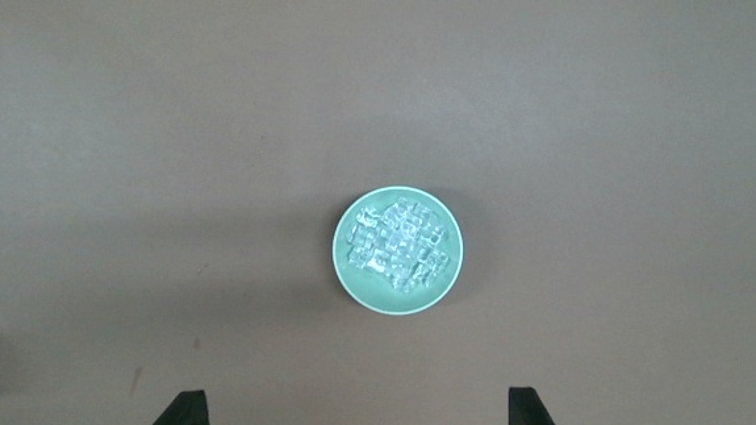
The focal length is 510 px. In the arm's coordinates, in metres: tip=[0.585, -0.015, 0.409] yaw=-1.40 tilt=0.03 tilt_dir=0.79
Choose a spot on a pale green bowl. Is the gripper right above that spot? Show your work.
Pale green bowl: pixel (399, 251)
Going straight down, the gripper lands at: (385, 235)
Gap right in the image ≈ 0.013 m
Gap up in the image ≈ -0.018 m
Image right, in the arm's axes = (cos(yaw), sin(yaw)) = (cos(-1.40), sin(-1.40)) = (0.170, -0.985)
Image up, in the arm's axes = (-sin(yaw), cos(yaw)) = (0.985, 0.170)
Move = gap right × image right + gap up × image up = 0.013 × (0.170, -0.985) + (-0.018) × (0.985, 0.170) = (-0.016, -0.016) m
Target = tip + move = (0.585, -0.015) + (-0.016, -0.016) = (0.569, -0.031) m
Length of the move = √((-0.016)² + (-0.016)²) = 0.023 m
Lined up (within 0.02 m)? 0.023 ≥ 0.02, so no
